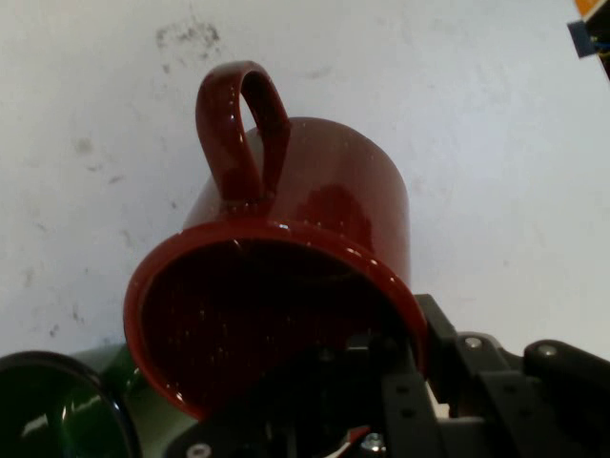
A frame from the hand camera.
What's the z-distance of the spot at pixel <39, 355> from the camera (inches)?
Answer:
~9.1 in.
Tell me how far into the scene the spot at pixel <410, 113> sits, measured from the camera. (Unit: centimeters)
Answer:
~27.9 cm.
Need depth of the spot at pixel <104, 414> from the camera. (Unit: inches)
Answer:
~11.7 in.
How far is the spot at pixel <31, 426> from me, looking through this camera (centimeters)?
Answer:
~28.9 cm.
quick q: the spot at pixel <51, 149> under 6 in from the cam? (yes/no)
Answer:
No.
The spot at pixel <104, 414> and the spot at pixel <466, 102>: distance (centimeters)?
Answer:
~23.8 cm.
